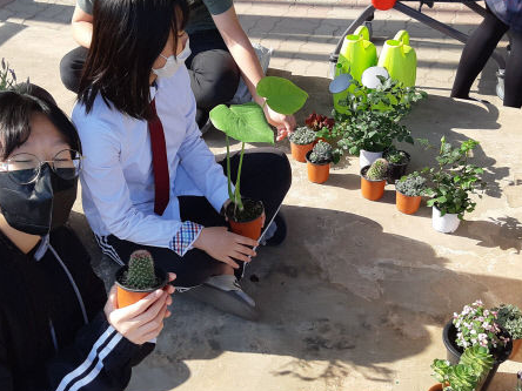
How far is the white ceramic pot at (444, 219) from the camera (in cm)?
308.8
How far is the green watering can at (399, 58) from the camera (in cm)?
372.7
